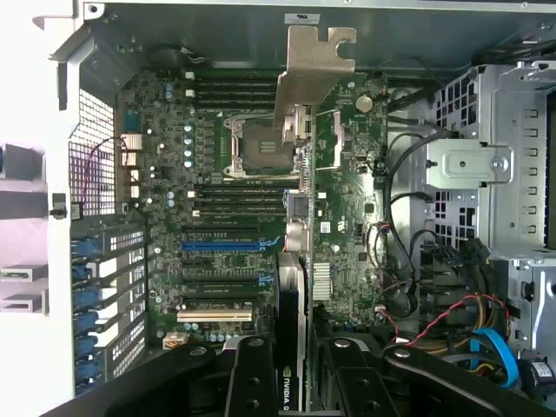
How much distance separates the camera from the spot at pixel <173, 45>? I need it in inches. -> ~13.4 in.
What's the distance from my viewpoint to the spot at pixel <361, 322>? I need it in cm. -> ~41.1 cm.
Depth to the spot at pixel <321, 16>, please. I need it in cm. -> ~27.6 cm.
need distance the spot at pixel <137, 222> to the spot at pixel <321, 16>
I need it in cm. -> ~27.8 cm.
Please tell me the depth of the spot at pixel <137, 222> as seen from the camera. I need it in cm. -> ~38.2 cm.
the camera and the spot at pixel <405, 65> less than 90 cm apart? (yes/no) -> Yes.
